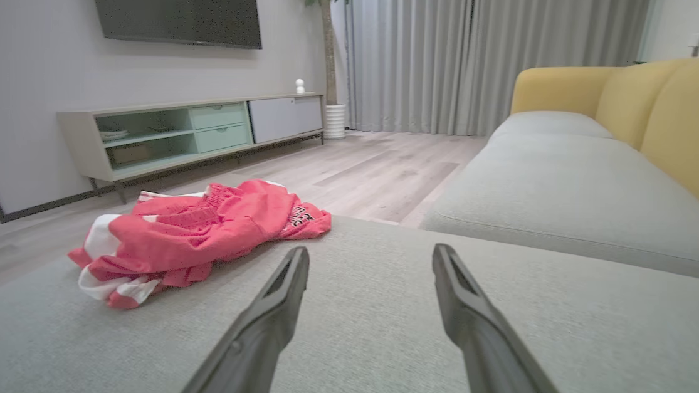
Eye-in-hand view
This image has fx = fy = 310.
Along the camera's viewing axis, the point at 113,122 is 6.3 feet out.
Along the camera's viewing axis, the point at 641,78 is 4.5 feet out.
Along the camera's viewing axis, the point at 484,171 is 2.7 feet out.
Along the camera's viewing axis, the point at 164,102 is 6.9 feet out.
Along the camera's viewing axis, the point at 246,12 is 8.7 feet out.
Along the camera's viewing axis, the point at 323,47 is 12.2 feet out.
The distance from the point at 164,102 to the point at 113,122 is 1.1 feet.
The distance from the point at 323,47 to the point at 165,53 is 6.2 feet.
